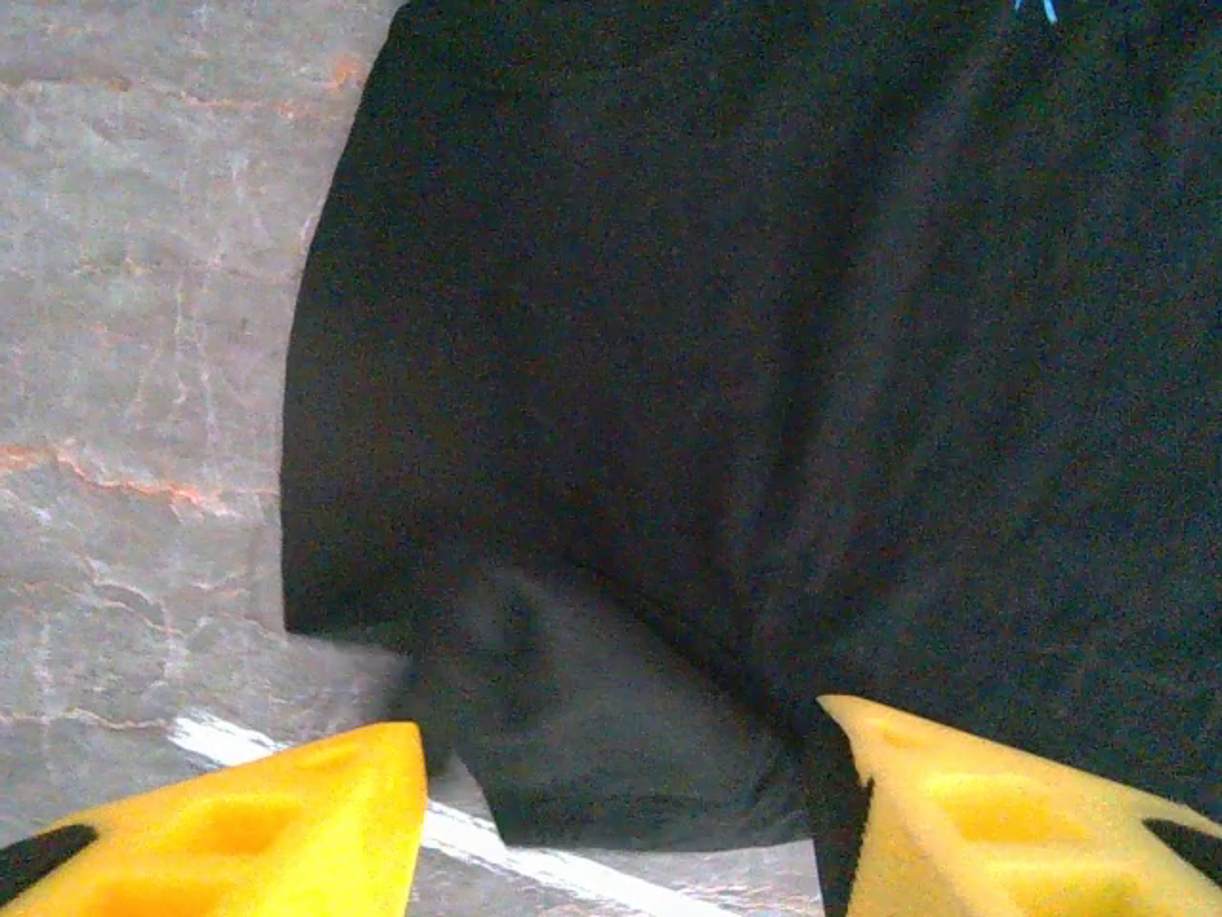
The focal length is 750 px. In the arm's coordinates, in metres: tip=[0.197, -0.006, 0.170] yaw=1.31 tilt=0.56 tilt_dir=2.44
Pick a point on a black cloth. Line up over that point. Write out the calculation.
Black cloth: pixel (757, 354)
Where the gripper would land: (494, 591)
Gap right in the picture ≈ 0.096 m
Gap up in the picture ≈ 0.082 m
Picture right, in the arm's axes = (cos(yaw), sin(yaw)) = (cos(1.31), sin(1.31)) = (0.258, 0.966)
Picture up, in the arm's axes = (-sin(yaw), cos(yaw)) = (-0.966, 0.258)
Move = gap right · picture right + gap up · picture up = 0.096 · (0.258, 0.966) + 0.082 · (-0.966, 0.258) = (-0.054, 0.114) m
Goal = tip + move = (0.197, -0.006) + (-0.054, 0.114) = (0.143, 0.108) m
Distance to move = √((-0.054)² + 0.114²) = 0.126 m
Already lined up (within 0.02 m)? 0.126 ≥ 0.02, so no
